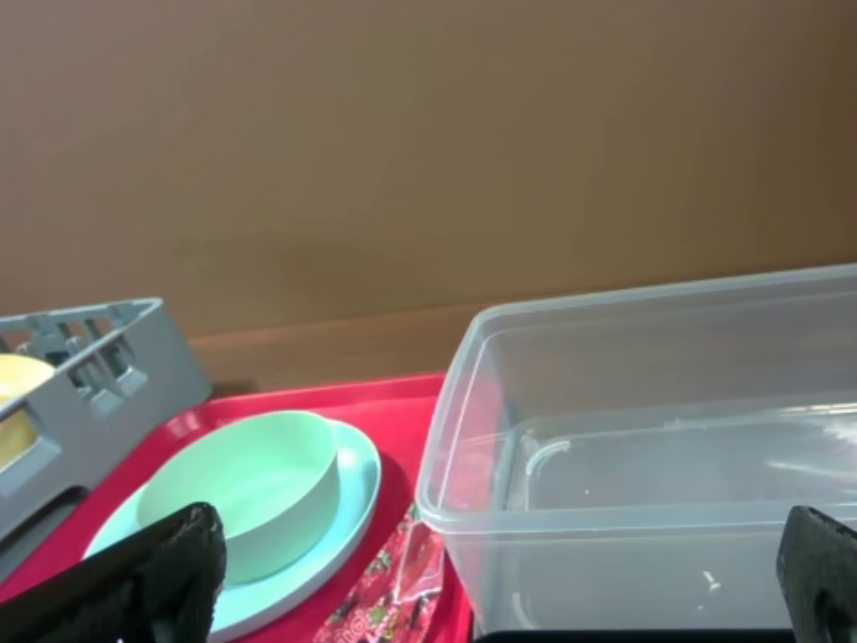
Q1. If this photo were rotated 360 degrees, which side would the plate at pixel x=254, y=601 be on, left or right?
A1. left

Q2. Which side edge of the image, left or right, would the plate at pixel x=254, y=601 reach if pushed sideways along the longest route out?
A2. right

